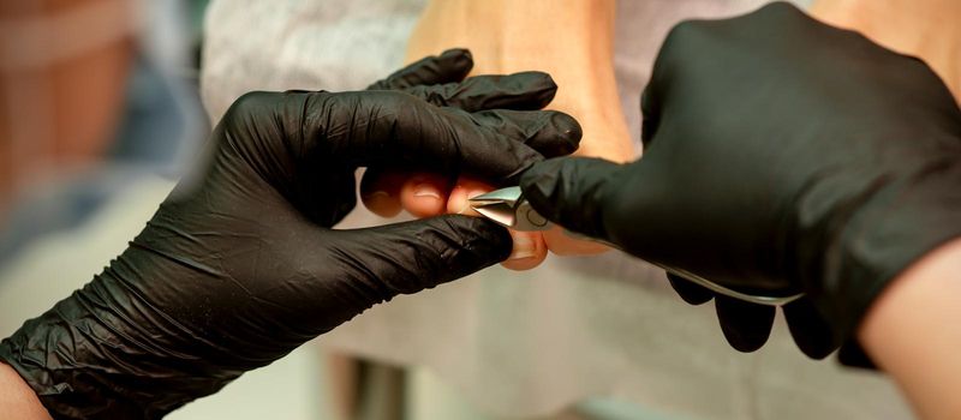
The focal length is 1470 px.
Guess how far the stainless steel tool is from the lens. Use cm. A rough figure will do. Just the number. 51
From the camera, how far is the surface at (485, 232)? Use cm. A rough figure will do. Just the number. 52
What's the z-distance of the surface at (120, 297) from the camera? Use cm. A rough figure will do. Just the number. 53
